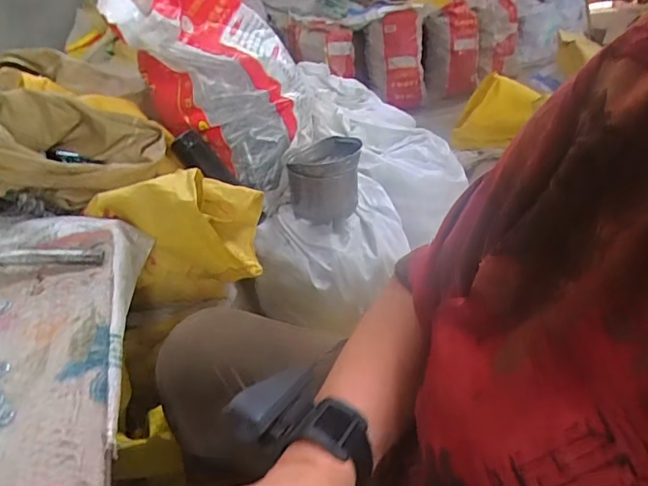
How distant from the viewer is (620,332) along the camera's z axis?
19.4 cm

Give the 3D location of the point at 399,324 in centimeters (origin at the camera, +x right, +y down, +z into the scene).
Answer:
(5.6, 6.0, 36.0)

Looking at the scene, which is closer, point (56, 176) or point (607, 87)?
point (607, 87)

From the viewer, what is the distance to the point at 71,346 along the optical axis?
0.46 m

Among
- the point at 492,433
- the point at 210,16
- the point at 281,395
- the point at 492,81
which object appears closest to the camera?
the point at 492,433

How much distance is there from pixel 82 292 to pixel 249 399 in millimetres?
304

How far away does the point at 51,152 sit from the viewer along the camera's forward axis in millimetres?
847

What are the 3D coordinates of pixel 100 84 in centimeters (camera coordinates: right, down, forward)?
(-47.9, -33.9, 104.5)

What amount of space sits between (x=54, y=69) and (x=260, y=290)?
2.154 ft

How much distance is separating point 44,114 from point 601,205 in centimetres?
85.7

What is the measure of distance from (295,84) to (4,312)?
2.408ft

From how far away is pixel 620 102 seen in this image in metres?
0.21

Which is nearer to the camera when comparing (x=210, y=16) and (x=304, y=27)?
(x=210, y=16)

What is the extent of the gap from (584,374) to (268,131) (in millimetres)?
876

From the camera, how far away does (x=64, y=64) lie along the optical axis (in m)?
1.03

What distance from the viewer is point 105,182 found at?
2.399 ft

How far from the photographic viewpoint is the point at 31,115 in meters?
0.81

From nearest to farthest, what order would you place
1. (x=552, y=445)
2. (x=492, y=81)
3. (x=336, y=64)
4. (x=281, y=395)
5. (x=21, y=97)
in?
(x=552, y=445) → (x=281, y=395) → (x=21, y=97) → (x=492, y=81) → (x=336, y=64)

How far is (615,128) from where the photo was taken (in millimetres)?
211

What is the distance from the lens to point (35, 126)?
2.679 feet

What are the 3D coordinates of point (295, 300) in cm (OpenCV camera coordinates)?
(-5.0, 10.0, 86.0)

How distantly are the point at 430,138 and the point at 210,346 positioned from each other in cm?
90.2

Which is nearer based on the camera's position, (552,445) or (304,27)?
(552,445)
